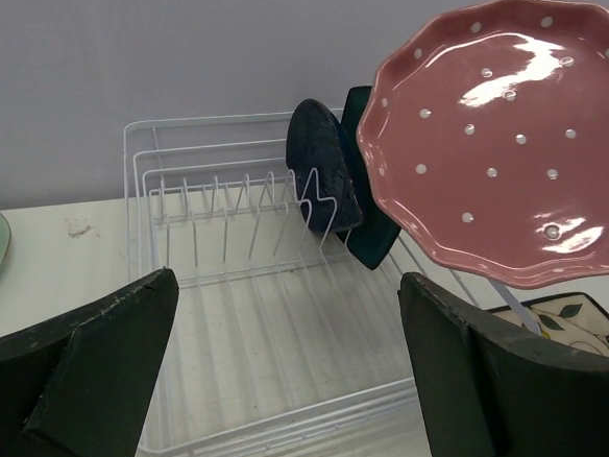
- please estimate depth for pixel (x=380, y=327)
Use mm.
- From the lens, pixel (x=380, y=327) is about 443 millimeters away.
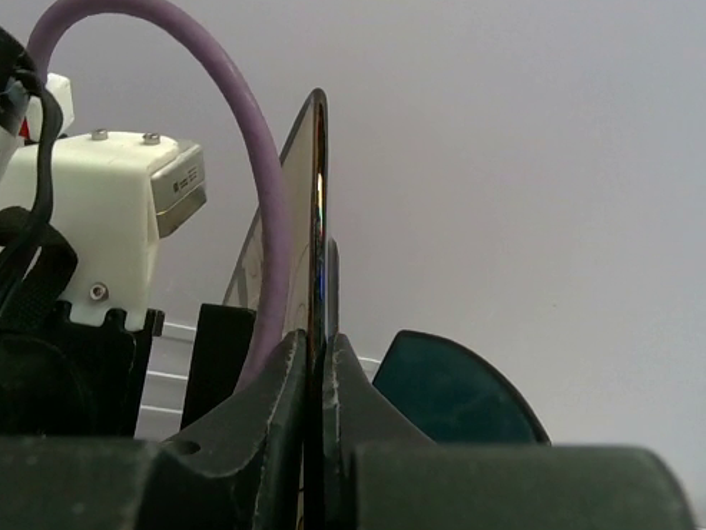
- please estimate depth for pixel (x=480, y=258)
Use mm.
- From the lens, pixel (x=480, y=258) is about 411 millimeters away.
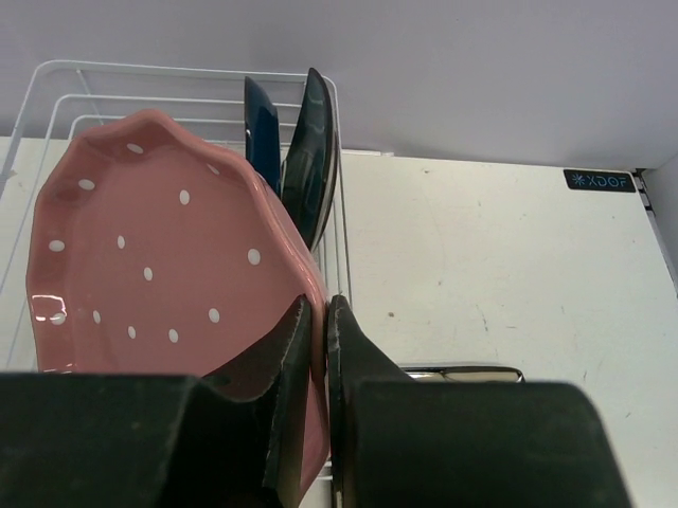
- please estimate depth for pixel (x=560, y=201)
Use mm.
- From the lens, pixel (x=560, y=201) is about 567 millimeters away.
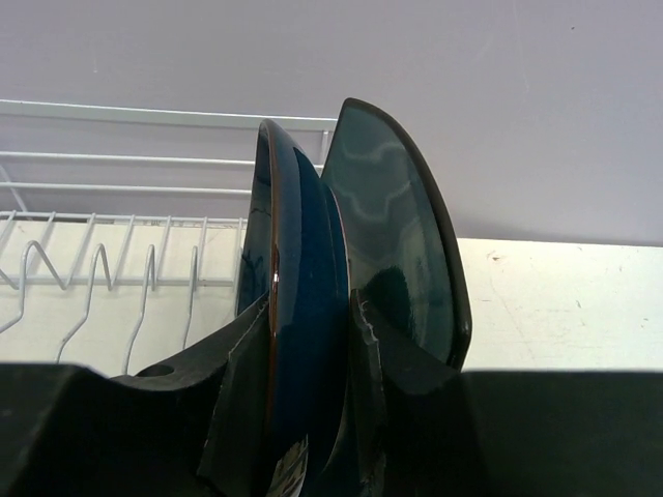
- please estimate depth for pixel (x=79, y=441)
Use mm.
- From the lens, pixel (x=79, y=441) is about 31 millimeters away.
